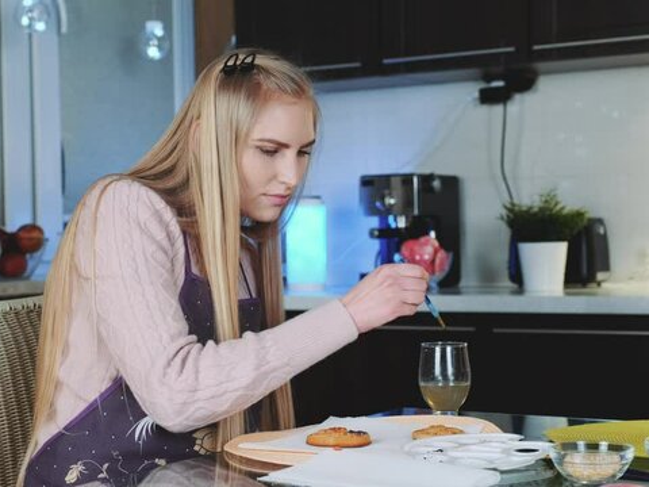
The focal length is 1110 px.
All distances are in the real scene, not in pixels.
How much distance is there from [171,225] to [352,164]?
8.26ft

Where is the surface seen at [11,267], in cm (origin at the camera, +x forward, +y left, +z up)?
(315, 90, -7)

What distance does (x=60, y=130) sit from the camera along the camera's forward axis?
374 cm

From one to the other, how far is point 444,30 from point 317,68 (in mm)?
472

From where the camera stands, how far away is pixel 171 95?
4.28 m

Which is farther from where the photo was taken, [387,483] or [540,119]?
[540,119]

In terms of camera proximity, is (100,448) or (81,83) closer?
(100,448)

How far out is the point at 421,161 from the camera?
13.0ft

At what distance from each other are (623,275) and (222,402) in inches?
99.5

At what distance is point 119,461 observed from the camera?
1544 mm

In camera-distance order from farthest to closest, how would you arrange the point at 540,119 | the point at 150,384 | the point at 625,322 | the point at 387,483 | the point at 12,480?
the point at 540,119 → the point at 625,322 → the point at 12,480 → the point at 150,384 → the point at 387,483

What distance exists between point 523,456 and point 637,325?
192 centimetres

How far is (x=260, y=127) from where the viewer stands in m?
1.63

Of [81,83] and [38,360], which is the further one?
[81,83]

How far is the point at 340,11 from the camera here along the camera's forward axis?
379cm

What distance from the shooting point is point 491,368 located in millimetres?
3268

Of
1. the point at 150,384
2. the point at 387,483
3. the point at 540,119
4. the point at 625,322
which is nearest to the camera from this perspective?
the point at 387,483

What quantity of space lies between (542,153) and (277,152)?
7.59 feet

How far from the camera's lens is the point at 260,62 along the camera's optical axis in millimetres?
1683

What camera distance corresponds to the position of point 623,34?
3.42 metres

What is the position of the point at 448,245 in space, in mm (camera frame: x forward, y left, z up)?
(3775, -419, -7)

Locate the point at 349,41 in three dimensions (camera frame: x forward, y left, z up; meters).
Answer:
(3.79, -0.09, 0.69)

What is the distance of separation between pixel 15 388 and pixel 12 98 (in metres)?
2.02
